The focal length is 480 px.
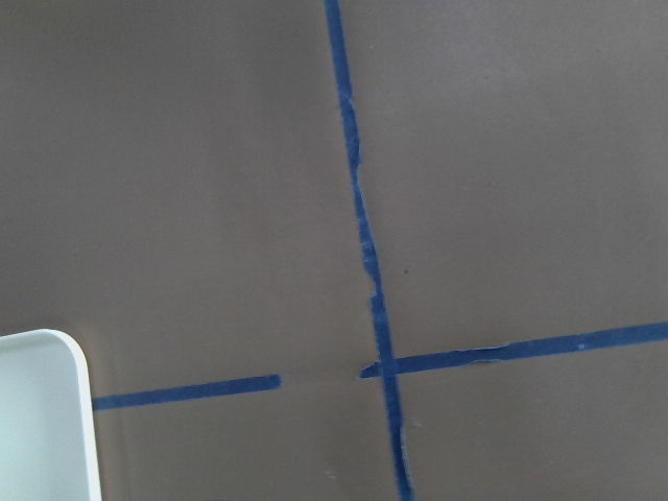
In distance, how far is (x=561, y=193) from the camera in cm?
28.7

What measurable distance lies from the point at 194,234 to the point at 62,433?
0.595 ft

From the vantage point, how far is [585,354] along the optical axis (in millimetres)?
278

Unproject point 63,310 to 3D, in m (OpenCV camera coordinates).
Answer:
(-0.209, 0.047, 0.370)

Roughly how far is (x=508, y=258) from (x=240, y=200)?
18.2cm

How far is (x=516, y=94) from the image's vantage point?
0.297 metres

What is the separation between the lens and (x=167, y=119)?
35.7 centimetres

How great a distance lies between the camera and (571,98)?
0.288 meters

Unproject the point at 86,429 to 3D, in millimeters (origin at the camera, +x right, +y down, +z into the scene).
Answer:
(-183, 133, 354)

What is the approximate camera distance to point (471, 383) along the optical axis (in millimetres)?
293

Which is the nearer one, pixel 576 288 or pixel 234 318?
pixel 576 288

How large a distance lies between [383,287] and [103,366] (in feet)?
0.712

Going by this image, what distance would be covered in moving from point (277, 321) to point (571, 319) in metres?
0.183

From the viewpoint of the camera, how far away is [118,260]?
1.182ft

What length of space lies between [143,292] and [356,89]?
0.689 ft

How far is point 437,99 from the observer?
30.8 cm

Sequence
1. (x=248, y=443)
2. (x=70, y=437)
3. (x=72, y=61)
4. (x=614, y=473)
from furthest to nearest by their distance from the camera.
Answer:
(x=72, y=61)
(x=70, y=437)
(x=248, y=443)
(x=614, y=473)

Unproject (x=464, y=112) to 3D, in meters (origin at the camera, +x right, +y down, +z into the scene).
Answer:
(0.082, -0.086, 0.304)

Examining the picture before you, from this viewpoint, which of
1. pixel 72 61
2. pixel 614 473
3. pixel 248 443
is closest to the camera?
pixel 614 473

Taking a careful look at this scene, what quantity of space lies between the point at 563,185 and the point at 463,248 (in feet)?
0.225

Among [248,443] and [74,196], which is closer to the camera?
[248,443]

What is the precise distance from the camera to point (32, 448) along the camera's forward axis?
36.5 centimetres

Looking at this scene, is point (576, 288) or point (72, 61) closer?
point (576, 288)
